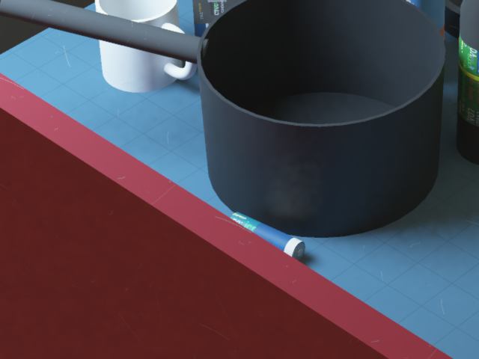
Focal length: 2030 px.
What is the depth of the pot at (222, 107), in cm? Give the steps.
Actual size ≈ 15.8 cm
Endpoints: (222, 12), (222, 202)
Size in pixels = 202 - 12 = 190 px
Depth = focal length * actual size / size in pixels = 2030 * 15.8 / 190 = 168.8 cm
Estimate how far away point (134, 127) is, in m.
1.75
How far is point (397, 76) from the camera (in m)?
1.73
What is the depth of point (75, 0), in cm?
225.8
